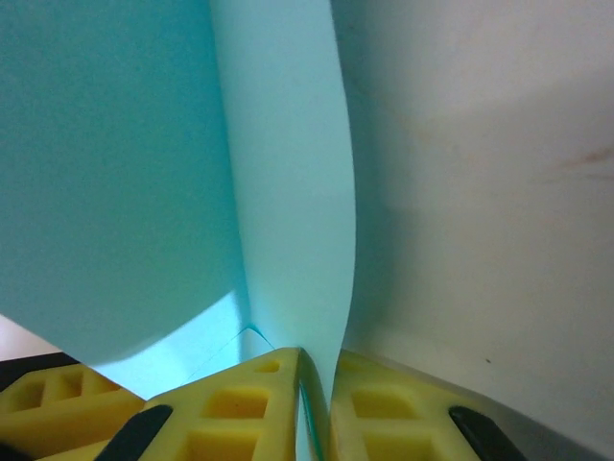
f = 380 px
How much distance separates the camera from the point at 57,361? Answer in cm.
Its depth is about 13.5cm.
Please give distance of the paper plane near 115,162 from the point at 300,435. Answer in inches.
Close to 3.0in.
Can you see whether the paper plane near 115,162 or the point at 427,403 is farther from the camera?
The paper plane near 115,162.
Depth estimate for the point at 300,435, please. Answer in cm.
Close to 8.5cm.
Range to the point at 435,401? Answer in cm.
Depth: 6.6cm.
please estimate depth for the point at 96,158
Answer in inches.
That's 3.3in.
